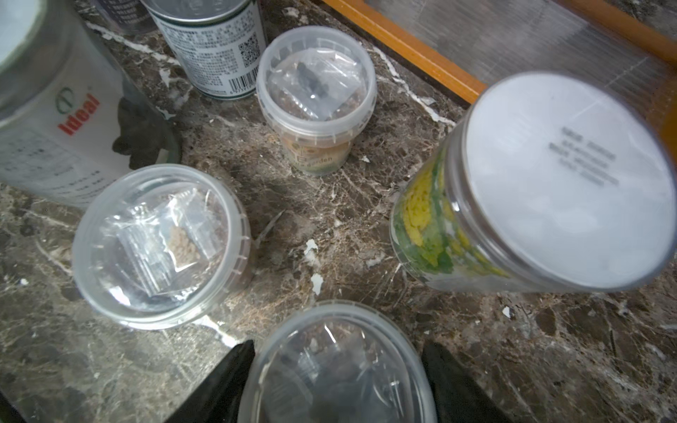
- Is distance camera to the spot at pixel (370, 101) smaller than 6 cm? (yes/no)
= no
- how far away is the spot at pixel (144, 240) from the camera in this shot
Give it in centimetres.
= 10.7
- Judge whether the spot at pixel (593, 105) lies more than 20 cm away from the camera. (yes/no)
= no
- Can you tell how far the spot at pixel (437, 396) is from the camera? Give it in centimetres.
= 7.0
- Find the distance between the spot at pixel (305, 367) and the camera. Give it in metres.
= 0.089
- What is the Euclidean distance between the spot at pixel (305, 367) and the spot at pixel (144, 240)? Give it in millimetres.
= 89
